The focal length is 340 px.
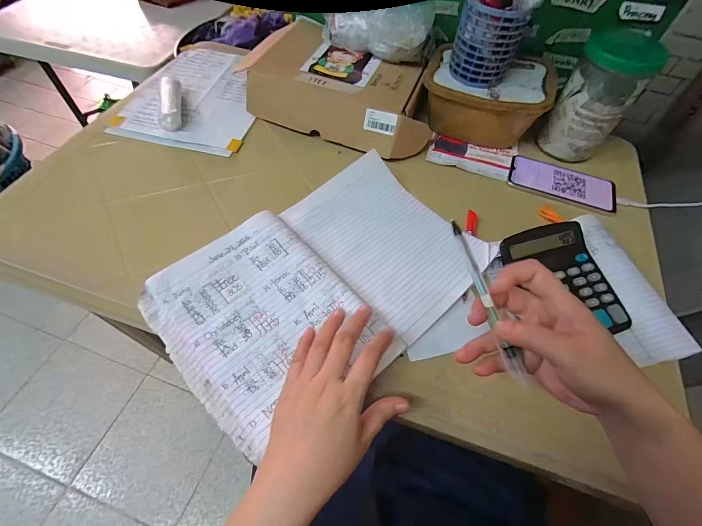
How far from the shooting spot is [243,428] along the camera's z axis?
1.087 feet

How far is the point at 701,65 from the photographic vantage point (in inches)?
46.13

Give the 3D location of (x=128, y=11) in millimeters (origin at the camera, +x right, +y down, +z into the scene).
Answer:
(-767, -871, 1190)

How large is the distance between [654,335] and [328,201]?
0.43 metres

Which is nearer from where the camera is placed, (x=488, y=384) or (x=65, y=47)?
(x=488, y=384)

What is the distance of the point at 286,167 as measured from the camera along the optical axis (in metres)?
0.54

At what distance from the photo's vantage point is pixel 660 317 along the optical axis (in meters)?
0.38

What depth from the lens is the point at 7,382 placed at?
98.7cm

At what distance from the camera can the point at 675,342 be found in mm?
371

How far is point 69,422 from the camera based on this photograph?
922 mm

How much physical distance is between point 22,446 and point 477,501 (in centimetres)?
111.8

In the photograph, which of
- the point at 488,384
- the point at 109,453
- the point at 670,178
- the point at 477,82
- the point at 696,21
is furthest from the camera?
the point at 670,178

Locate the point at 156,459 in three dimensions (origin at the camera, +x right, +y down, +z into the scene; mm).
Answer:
(-511, 518, 893)

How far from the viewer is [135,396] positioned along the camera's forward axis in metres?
0.97

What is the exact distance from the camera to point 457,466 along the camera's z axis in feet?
1.42

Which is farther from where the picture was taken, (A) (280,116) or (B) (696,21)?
(B) (696,21)

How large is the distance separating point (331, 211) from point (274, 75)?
0.25 metres

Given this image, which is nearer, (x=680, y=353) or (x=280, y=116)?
(x=680, y=353)

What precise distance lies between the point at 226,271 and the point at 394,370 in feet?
0.74

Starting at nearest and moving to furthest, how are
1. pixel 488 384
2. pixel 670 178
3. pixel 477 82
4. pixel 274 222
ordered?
1. pixel 488 384
2. pixel 274 222
3. pixel 477 82
4. pixel 670 178

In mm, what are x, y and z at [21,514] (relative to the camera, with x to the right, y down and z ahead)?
(-778, 595, 804)

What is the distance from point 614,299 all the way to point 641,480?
0.20 meters

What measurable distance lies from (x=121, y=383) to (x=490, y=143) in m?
1.13
